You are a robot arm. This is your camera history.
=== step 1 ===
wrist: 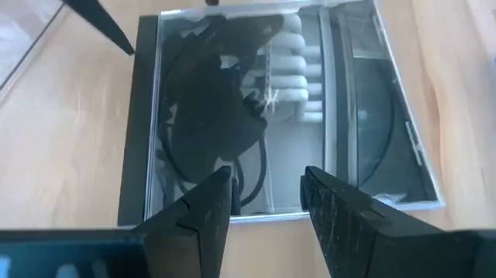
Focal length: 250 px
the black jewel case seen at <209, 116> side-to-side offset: 1.2 inches left
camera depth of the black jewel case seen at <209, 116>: 5.2 inches
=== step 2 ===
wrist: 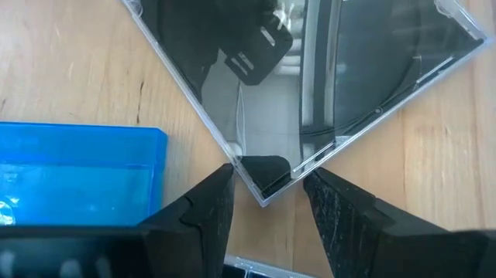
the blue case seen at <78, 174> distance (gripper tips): 3.1 inches
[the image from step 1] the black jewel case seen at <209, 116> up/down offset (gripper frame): 0.8 inches up
